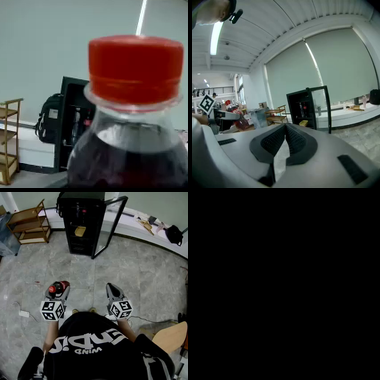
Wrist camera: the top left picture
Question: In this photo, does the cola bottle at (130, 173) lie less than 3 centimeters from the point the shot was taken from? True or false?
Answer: False

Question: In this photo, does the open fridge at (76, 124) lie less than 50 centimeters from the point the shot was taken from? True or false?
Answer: False

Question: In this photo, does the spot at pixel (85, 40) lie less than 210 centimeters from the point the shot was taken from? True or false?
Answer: True

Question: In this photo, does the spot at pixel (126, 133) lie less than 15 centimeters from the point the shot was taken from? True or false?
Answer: True

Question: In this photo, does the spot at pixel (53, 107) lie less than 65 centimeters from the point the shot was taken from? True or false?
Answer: False

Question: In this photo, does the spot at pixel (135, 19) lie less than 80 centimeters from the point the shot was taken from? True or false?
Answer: False

